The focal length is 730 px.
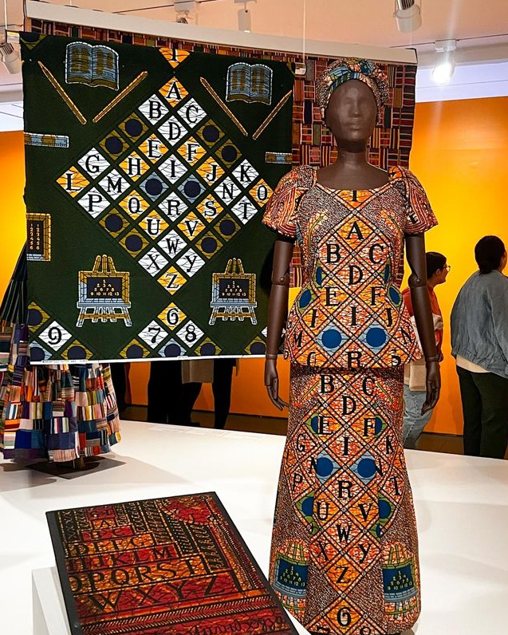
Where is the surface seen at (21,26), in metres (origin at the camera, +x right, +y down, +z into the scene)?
(-1.53, -1.91, 4.86)

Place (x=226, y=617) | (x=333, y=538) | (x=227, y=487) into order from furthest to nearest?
(x=227, y=487) → (x=333, y=538) → (x=226, y=617)

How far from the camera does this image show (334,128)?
2.36 meters

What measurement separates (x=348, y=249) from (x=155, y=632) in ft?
4.16

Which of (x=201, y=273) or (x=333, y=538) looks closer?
(x=333, y=538)

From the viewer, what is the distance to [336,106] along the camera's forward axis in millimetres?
2352

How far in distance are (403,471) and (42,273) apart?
4.96 ft

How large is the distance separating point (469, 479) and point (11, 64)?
389 cm

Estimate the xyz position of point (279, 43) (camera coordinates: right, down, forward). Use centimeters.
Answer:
(10, -111, 298)

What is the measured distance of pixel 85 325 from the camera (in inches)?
112

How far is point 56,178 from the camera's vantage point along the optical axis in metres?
2.76

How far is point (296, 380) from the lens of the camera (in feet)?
8.02

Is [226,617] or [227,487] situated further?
[227,487]

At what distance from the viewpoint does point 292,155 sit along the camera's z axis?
310 cm

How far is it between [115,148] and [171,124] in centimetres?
25

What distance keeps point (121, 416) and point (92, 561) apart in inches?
210

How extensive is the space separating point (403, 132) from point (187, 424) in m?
3.62

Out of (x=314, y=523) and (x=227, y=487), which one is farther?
(x=227, y=487)

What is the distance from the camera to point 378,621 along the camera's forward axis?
7.76 feet

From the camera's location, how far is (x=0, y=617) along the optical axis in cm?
263

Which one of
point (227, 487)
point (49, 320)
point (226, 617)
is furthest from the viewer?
point (227, 487)

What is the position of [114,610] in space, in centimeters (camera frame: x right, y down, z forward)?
(-33, 68, 170)

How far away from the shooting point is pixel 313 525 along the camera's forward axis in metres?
2.38
